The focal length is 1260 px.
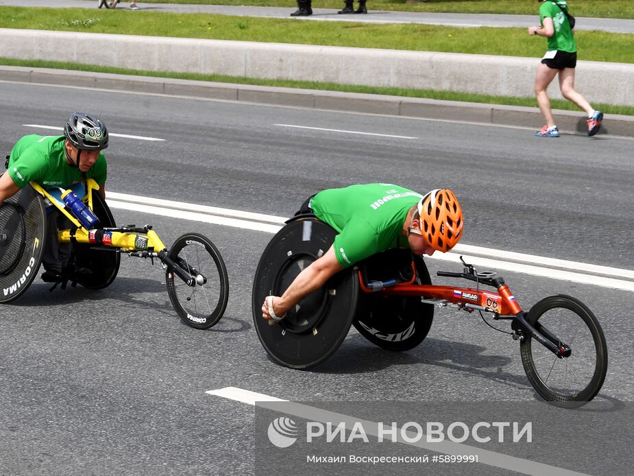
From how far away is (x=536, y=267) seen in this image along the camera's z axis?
28.7ft

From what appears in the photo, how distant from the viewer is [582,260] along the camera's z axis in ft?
29.6

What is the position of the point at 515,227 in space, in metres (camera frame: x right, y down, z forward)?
(1.58, -0.08, 10.18)

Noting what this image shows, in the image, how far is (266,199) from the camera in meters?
11.1

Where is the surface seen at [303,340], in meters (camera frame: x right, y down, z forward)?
(-0.07, 0.51, 6.34)

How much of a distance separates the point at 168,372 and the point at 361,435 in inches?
50.0

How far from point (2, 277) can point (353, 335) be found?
7.05 feet

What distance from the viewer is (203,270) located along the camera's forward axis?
711 cm

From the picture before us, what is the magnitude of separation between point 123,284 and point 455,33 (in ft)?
48.8

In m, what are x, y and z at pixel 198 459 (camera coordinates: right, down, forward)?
(-0.49, 0.91, 5.18)

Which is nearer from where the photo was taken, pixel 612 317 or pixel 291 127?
pixel 612 317

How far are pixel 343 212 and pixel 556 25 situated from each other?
10517 millimetres

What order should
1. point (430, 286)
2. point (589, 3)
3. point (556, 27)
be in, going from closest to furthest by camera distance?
point (430, 286), point (556, 27), point (589, 3)

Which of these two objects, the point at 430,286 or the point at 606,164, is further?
the point at 606,164

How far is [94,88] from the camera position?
21.1 meters

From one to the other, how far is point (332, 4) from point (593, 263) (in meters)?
22.6

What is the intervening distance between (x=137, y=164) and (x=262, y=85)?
308 inches

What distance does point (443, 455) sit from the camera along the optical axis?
5309mm

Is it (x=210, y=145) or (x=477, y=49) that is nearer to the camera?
(x=210, y=145)

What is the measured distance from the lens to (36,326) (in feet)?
23.4

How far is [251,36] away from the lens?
23.7 meters

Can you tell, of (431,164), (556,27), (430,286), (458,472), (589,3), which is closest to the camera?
(458,472)

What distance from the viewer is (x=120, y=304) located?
7690 millimetres
